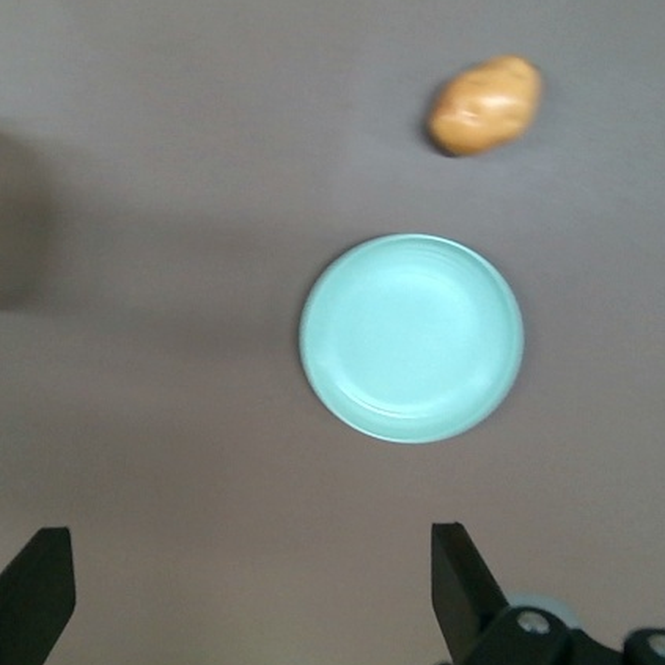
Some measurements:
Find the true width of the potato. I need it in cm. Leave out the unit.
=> 7
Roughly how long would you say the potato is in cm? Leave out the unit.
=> 10
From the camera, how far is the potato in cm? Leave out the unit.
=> 48
